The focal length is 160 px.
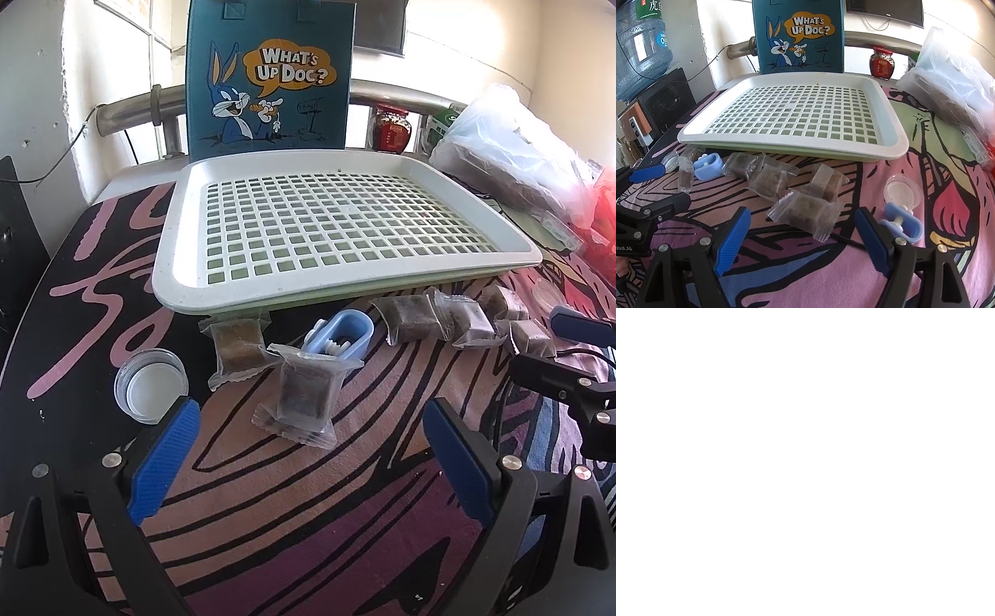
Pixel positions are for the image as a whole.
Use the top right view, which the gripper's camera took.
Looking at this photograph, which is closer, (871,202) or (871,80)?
(871,202)

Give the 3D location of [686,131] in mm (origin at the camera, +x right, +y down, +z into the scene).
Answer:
(-188, -39, 203)

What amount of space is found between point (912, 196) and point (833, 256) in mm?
100

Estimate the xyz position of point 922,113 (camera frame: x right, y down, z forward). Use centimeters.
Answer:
(23.8, -8.8, 25.9)

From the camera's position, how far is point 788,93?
1.002 ft

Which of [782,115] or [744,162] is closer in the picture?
[744,162]

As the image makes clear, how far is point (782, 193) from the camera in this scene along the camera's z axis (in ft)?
0.491

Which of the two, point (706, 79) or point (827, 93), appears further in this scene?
point (706, 79)

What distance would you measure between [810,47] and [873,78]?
0.210 metres

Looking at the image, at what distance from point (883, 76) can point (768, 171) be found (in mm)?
469

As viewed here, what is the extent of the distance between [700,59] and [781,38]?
0.948 feet

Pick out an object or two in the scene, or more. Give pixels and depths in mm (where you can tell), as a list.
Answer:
- water bottle (634, 45)
- red-labelled jar (881, 62): 390 mm
- black cable (846, 239)
- white grid tray (794, 148): 149 mm
- wrapped block (805, 211): 121 mm

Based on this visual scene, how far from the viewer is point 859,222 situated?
0.099m

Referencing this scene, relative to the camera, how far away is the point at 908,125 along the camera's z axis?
0.225 meters

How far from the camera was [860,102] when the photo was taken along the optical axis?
10.46 inches

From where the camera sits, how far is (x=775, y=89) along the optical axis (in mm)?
331

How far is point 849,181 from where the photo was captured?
15.8 centimetres

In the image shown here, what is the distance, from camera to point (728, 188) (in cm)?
16.0
